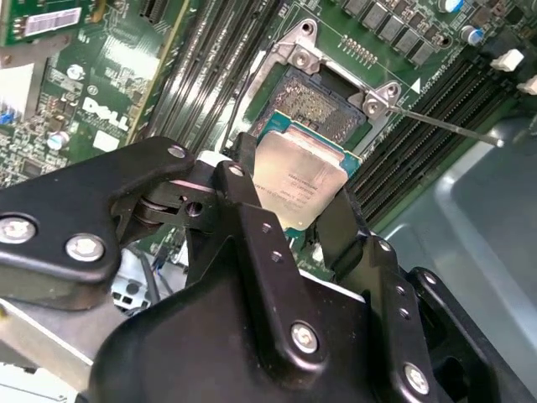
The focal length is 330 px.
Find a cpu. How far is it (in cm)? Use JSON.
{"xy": [298, 180], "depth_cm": 14.7}
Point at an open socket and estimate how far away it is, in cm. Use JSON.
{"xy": [323, 101], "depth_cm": 18.0}
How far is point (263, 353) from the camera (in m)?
0.06
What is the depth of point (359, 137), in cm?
19.3
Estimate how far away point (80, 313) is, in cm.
6.0
